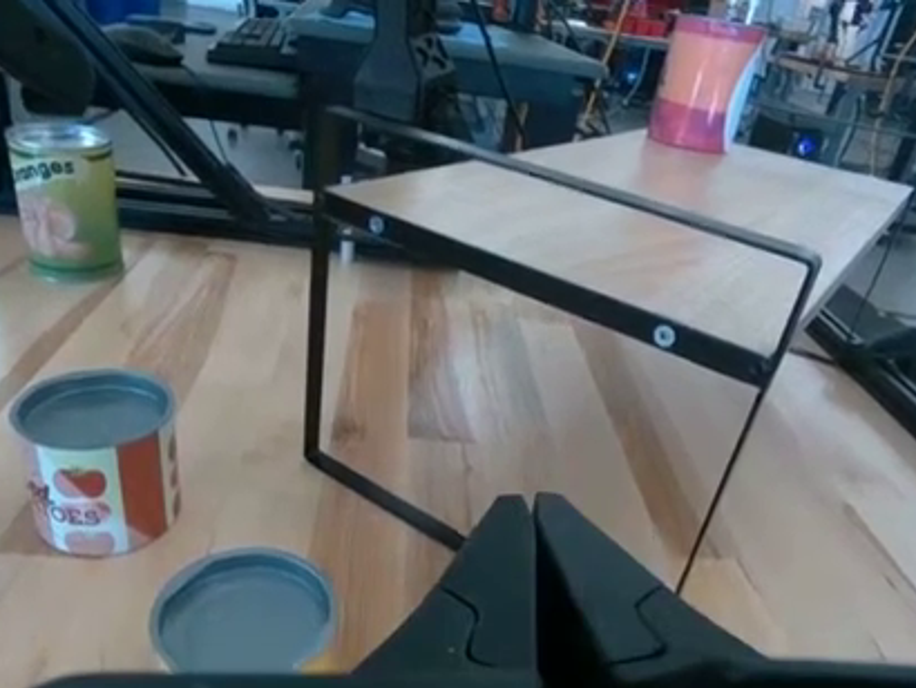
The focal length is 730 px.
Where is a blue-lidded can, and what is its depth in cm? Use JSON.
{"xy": [240, 608], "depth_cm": 26.9}
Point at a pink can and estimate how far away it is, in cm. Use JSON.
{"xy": [711, 77], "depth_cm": 50.0}
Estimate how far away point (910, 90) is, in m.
3.491
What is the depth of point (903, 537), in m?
0.404
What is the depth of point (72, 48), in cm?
27.8
